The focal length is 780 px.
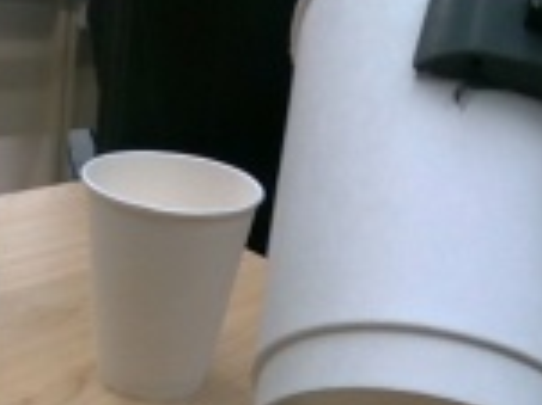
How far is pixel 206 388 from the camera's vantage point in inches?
16.06

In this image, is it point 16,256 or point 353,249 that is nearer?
point 353,249

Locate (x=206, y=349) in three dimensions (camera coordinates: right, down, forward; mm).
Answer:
(-33, 75, 392)

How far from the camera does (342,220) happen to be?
0.14 meters

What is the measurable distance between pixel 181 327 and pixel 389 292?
10.17 inches

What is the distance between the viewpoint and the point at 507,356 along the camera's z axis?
0.404 feet

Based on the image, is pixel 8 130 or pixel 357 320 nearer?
pixel 357 320

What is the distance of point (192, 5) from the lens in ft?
4.81

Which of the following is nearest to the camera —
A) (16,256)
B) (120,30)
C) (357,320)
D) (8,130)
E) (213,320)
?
(357,320)

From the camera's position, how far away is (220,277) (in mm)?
373

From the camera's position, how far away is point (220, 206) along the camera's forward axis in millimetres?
413

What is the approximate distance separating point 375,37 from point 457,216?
4.2 cm

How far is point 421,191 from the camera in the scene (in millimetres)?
134

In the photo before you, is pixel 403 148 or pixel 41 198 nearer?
pixel 403 148

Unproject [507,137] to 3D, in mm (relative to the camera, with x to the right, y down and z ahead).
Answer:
(40, -11, 136)

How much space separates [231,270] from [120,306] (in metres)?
0.06

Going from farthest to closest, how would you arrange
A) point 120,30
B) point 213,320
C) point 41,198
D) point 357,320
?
point 120,30 → point 41,198 → point 213,320 → point 357,320

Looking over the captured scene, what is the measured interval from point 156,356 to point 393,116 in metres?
0.27

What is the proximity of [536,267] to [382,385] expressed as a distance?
1.29 inches

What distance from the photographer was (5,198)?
2.028 feet

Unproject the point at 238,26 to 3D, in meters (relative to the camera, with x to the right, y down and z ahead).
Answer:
(-0.058, -0.310, 1.417)

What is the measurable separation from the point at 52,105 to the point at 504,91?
6.514ft

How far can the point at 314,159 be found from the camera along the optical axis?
0.493 ft
